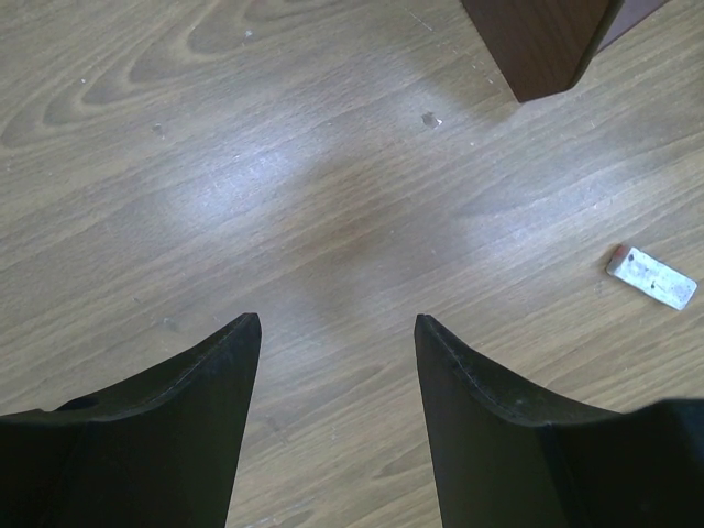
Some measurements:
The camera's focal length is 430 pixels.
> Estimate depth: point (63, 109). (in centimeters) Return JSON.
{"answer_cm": 22.8}
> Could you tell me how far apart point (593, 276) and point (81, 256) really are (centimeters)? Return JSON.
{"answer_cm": 31.0}
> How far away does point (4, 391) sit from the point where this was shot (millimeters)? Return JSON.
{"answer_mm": 257}
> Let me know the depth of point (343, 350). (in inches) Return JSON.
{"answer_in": 10.6}
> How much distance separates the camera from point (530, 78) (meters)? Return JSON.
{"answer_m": 0.221}
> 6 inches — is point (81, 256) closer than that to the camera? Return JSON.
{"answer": false}
